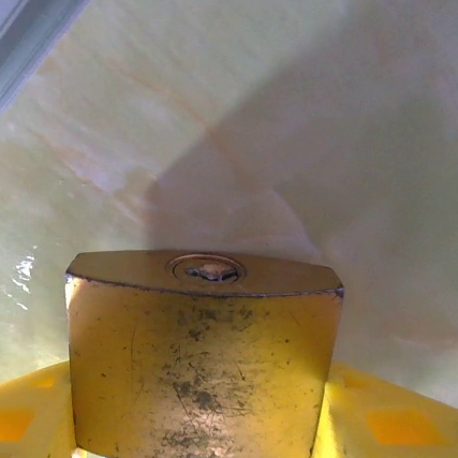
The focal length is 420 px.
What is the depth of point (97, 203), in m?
0.079
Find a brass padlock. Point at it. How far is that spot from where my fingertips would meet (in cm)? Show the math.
Where the fingertips would meet: at (195, 358), depth: about 9.5 cm
Brass padlock: at (202, 351), depth: about 6.6 cm
Ahead = object depth - fingertip depth = 6.6 - 9.5 = -2.9 cm
Right of the fingertips: about 0.1 cm
Down from the fingertips: about -1.0 cm
Total distance = sqrt(ahead^2 + right^2 + down^2) = sqrt((-2.9)^2 + 0.1^2 + (-1.0)^2) = 3.1 cm
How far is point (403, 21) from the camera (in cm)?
6.8
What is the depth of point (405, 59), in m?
0.070
